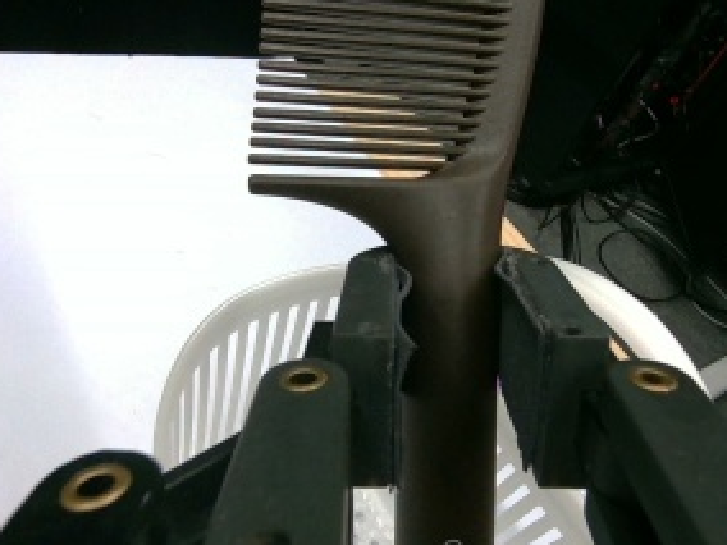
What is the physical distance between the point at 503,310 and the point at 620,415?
32 mm

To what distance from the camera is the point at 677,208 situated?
59.77 inches

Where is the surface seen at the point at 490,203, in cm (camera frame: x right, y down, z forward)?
(2.1, -1.1, 8.9)

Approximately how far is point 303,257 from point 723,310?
60.20 inches

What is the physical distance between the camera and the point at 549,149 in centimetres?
144.4

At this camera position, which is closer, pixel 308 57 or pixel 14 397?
pixel 308 57

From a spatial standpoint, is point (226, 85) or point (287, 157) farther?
point (226, 85)

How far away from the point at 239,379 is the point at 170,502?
0.116 m

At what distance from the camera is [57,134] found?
0.310 meters

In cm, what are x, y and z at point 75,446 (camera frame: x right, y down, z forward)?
(-10.3, 6.2, 20.7)

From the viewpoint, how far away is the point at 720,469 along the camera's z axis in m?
0.052

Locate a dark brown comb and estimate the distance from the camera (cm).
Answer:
(449, 211), 8.8 cm

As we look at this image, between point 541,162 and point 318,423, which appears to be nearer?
point 318,423

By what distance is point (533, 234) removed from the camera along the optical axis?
1.431m

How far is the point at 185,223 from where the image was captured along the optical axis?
0.293 meters

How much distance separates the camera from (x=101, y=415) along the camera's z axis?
0.712 feet

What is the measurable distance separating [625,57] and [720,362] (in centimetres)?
75.8

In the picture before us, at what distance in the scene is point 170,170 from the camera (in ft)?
1.039
